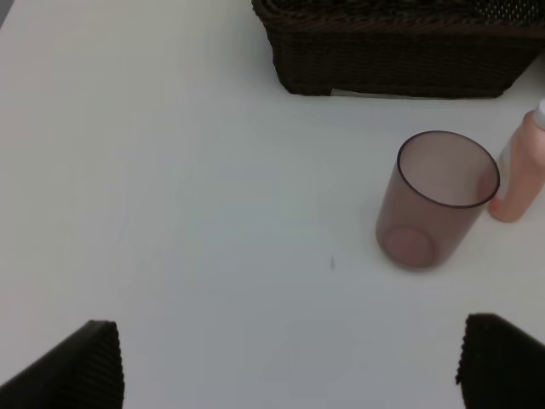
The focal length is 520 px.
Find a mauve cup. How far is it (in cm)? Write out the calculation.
Location: (445, 176)
Edges: (386, 254), (470, 140)
Size in the image = sqrt((470 - 386)^2 + (254 - 140)^2) = 142 px
Real size ≈ 11.3 cm
Depth = focal length * real size / size in the image = 520 * 11.3 / 142 = 41.4 cm
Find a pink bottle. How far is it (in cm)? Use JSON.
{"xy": [521, 164], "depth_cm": 42.7}
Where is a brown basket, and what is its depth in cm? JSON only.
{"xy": [447, 48], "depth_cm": 49.0}
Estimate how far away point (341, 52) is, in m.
0.50
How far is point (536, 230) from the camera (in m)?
0.47
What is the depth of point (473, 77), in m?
0.53
